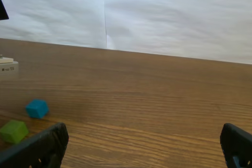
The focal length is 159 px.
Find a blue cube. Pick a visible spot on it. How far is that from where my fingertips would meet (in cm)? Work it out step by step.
Where the fingertips would meet: pixel (144, 131), depth ≈ 9.9 cm
Blue cube: pixel (37, 108), depth ≈ 31.2 cm
Forward = object depth - fingertip depth = 31.2 - 9.9 = 21.3 cm
Right of the fingertips ≈ -21.3 cm
Down from the fingertips ≈ 2.1 cm
Distance = √(forward² + right² + down²) = √(21.3² + (-21.3)² + 2.1²) = 30.2 cm
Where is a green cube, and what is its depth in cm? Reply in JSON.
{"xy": [13, 130], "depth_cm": 26.0}
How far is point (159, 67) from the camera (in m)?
0.542
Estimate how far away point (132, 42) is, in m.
0.623
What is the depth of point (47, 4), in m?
0.586
